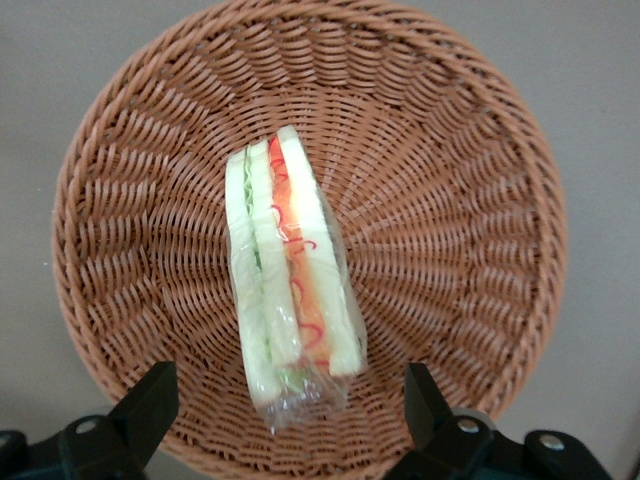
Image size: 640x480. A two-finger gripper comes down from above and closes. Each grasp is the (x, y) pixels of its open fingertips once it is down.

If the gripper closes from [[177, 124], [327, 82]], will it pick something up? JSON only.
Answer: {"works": false, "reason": "misses"}

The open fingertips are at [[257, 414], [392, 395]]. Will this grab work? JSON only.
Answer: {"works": false, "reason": "off_balance"}

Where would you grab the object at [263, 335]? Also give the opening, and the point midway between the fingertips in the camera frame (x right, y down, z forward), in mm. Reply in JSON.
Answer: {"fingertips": [[222, 292], [359, 258]], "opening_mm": 68, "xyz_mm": [-15, 15, 185]}

